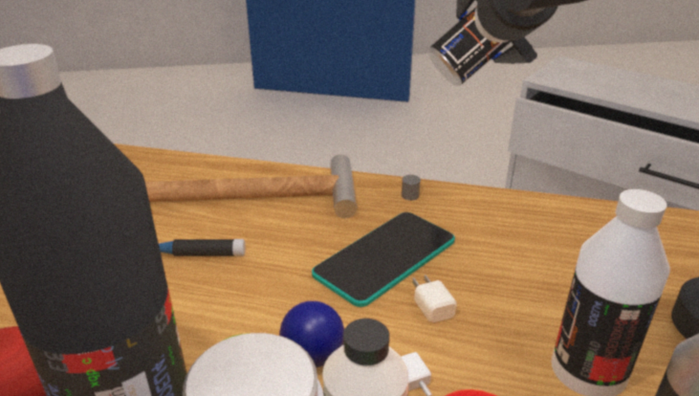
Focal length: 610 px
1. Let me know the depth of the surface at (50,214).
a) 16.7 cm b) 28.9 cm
b)
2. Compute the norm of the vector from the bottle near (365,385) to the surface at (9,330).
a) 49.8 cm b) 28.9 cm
b)
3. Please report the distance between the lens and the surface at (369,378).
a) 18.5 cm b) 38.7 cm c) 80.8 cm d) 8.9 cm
b)
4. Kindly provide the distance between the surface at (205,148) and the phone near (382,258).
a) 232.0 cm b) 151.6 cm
a)
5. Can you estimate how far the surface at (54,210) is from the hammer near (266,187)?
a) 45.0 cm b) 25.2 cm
a)
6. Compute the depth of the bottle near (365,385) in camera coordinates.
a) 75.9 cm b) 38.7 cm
b)
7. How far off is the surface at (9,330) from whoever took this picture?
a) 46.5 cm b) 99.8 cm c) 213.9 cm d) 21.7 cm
a)
